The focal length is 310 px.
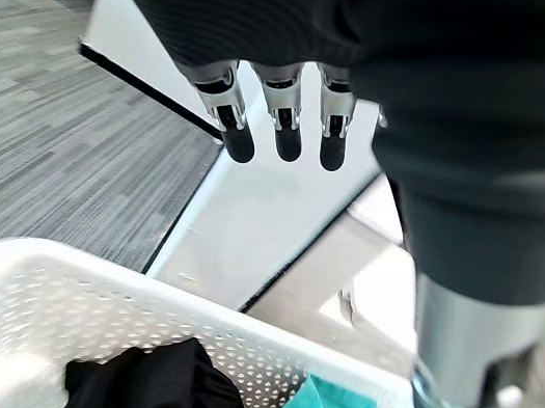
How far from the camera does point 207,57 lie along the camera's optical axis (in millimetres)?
76

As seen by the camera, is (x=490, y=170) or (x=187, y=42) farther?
(x=187, y=42)

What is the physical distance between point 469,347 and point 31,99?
49.85 inches

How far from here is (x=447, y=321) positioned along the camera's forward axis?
60mm

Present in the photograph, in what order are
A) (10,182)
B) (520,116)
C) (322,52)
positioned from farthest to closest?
1. (10,182)
2. (322,52)
3. (520,116)

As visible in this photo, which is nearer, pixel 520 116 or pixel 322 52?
pixel 520 116

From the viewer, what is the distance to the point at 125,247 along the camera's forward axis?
900mm

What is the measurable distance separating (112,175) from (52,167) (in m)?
0.144

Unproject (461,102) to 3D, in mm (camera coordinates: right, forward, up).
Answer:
(29, 45, 15)

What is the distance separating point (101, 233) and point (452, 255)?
0.972 meters

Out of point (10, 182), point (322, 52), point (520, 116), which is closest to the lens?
point (520, 116)

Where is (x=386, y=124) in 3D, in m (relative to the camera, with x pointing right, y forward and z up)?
(0.021, 0.056, 0.015)

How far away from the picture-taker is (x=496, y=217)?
1.87 inches

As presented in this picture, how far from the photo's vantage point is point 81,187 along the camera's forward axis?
0.936 meters

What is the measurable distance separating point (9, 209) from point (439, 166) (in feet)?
3.373

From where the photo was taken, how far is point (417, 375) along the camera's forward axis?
7.4cm

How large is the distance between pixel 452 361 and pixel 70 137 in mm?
1153

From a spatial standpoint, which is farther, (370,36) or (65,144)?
(65,144)

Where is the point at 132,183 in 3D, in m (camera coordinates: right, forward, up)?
(-0.421, 0.999, 0.064)

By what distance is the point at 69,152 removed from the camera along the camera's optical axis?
973 mm

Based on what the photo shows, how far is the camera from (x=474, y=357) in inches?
2.39

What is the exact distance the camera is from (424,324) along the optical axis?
67 millimetres
